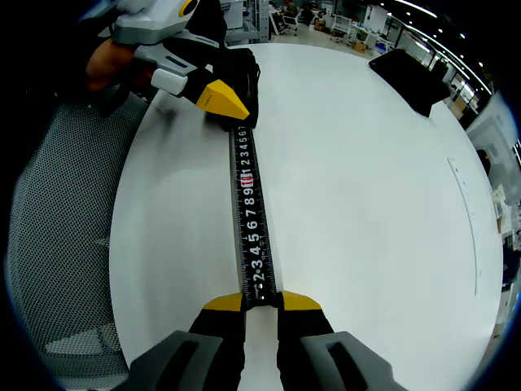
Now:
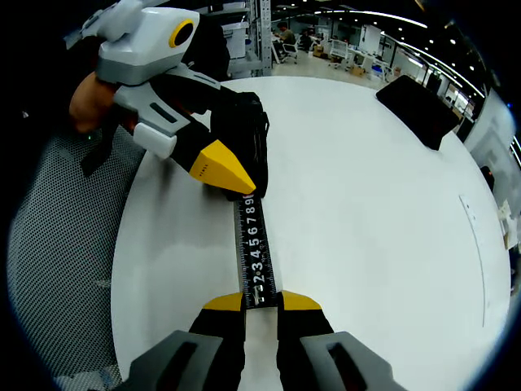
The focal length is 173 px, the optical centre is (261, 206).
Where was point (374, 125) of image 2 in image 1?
[364, 88]
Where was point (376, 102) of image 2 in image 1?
[369, 70]
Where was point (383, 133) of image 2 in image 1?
[373, 95]
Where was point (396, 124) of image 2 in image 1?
[387, 90]
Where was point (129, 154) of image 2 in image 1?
[133, 111]
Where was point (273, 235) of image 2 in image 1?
[263, 162]
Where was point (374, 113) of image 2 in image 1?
[368, 81]
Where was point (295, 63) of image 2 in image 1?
[295, 35]
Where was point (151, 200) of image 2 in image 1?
[154, 145]
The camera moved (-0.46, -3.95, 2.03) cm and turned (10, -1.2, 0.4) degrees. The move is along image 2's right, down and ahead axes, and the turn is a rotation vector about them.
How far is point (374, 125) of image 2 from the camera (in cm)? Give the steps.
Match in image 1: (364, 88)
Lens distortion: too large to triangulate
Depth ≈ 25.1 cm
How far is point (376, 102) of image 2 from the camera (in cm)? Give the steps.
Match in image 1: (369, 70)
Lens distortion: too large to triangulate
Depth ≈ 32.4 cm
